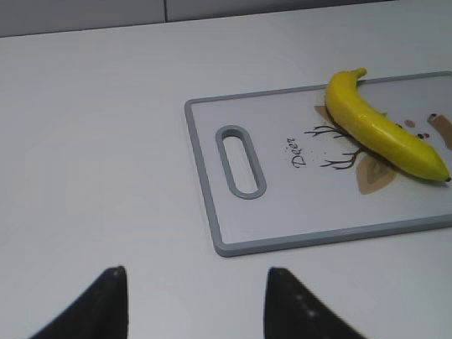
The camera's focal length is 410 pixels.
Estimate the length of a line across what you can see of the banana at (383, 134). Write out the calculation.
Real size ≈ 15.7 cm
Endpoints: (333, 75), (420, 177)
Size in pixels = √((420 − 333)² + (177 − 75)²) = 134 px
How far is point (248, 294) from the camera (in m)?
0.361
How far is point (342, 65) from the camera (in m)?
0.572
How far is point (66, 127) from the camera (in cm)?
50.2
